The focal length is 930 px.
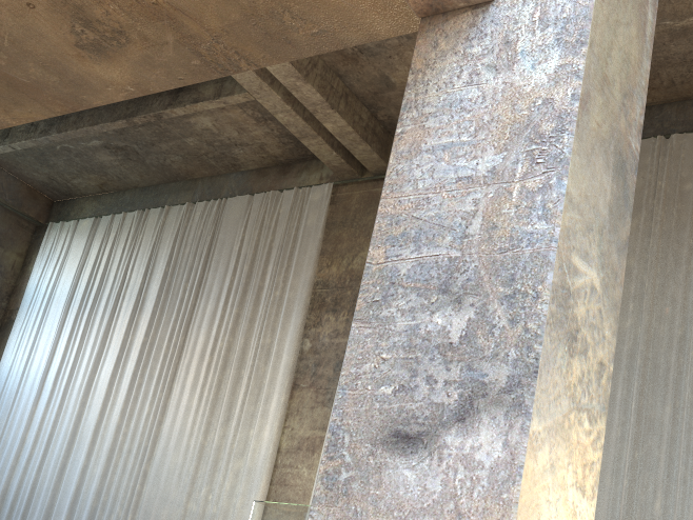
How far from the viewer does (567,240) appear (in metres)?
2.93

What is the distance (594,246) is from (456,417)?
814 millimetres

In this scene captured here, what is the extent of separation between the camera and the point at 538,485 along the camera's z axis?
8.68ft

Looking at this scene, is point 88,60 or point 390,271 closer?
point 390,271

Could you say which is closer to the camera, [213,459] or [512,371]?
[512,371]

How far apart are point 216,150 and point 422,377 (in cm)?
1513

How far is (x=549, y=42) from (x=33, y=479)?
16.0 meters

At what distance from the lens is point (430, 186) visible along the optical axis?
3264mm

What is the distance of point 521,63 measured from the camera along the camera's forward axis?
130 inches

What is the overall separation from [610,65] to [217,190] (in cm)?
1534

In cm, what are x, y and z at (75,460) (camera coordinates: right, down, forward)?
(-487, 362, 1676)

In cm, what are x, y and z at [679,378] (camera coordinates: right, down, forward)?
(414, 146, 1117)

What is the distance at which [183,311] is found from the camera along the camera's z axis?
16.9 metres

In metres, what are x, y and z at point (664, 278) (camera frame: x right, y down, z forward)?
(4.16, 0.23, 11.93)

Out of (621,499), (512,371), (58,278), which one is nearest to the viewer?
(512,371)

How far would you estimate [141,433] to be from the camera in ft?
52.7

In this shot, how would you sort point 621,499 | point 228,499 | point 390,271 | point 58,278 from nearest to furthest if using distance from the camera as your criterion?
point 390,271, point 621,499, point 228,499, point 58,278

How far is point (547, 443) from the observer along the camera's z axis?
2.71 meters

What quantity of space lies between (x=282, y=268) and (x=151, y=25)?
11.0 meters

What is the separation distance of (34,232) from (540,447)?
2005cm

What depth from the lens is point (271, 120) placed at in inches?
640

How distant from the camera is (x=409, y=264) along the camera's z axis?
3.15 m

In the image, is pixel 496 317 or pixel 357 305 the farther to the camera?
pixel 357 305
